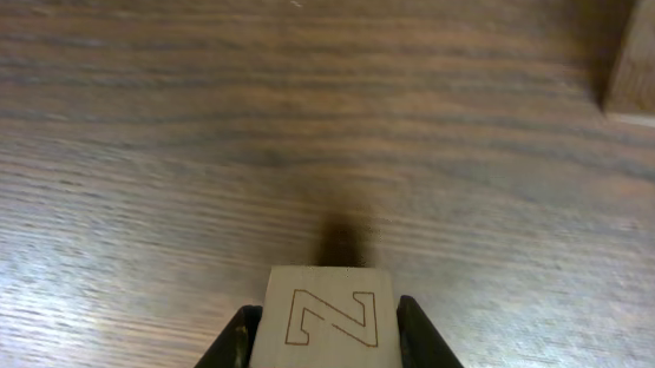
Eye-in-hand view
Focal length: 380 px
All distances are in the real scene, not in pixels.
Prompt: I want to know how far pixel (555, 80) is from pixel (428, 34).
Response: 3.5 centimetres

Prompt: What distance separates pixel (457, 99) from the camera?
Response: 10.2 centimetres

Prompt: Tell me the distance from the viewpoint to pixel (489, 161).
Response: 10.5 centimetres

Prompt: Range to pixel (428, 34)?
Response: 9.9 centimetres

Prompt: Can you tell how far pixel (521, 248) is from the camera?
Response: 10.9 centimetres

Prompt: Is pixel (122, 357) farther from the camera than pixel (555, 80), or is it the other way around?
Response: pixel (122, 357)

